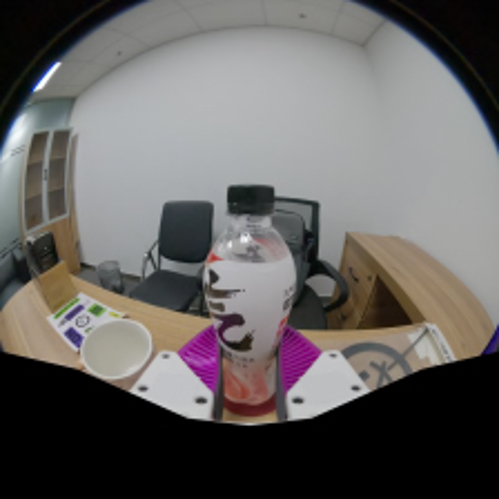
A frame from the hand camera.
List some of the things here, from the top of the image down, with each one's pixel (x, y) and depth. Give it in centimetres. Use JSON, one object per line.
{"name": "black office chair", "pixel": [295, 219], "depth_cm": 82.8}
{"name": "black office chair", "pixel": [186, 226], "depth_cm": 118.5}
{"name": "black backpack", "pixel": [290, 226], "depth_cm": 83.8}
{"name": "transparent plastic bag", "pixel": [110, 277], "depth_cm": 145.8}
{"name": "white paper cup", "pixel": [114, 350], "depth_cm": 17.0}

